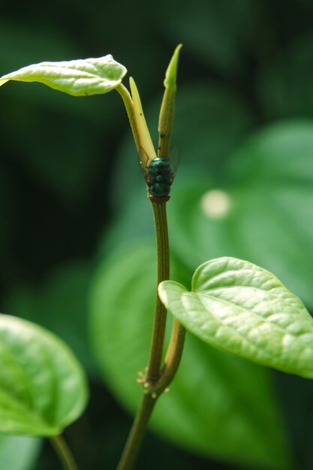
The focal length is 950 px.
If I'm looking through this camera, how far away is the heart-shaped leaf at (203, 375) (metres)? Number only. 0.261
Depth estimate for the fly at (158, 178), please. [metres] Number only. 0.154
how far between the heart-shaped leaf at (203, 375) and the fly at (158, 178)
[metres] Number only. 0.118
